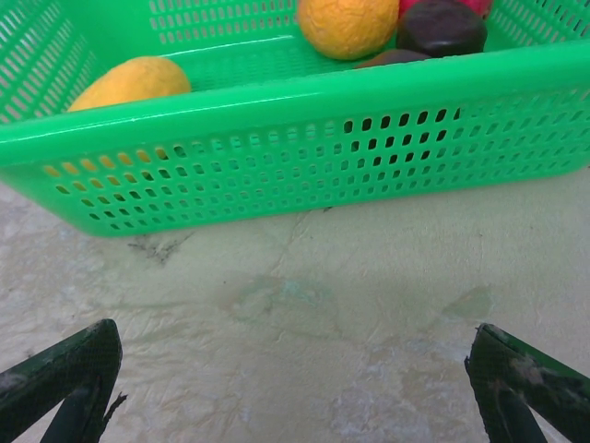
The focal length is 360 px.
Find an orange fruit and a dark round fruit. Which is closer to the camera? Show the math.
Orange fruit: pixel (345, 29), depth ≈ 25.4 cm
Dark round fruit: pixel (437, 28), depth ≈ 21.8 cm
Depths: 21.8 < 25.4
Closer: dark round fruit
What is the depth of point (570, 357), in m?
0.145
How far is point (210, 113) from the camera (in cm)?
11.0
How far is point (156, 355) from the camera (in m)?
0.161
